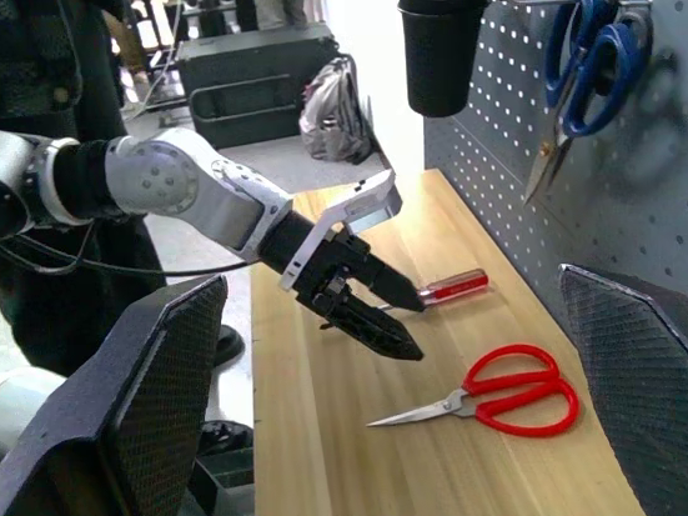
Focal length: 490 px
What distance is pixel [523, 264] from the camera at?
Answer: around 552 mm
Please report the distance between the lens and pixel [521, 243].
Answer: around 549 mm
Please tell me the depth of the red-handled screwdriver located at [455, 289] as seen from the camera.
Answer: around 500 mm
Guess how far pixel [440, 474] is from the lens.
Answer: around 356 mm
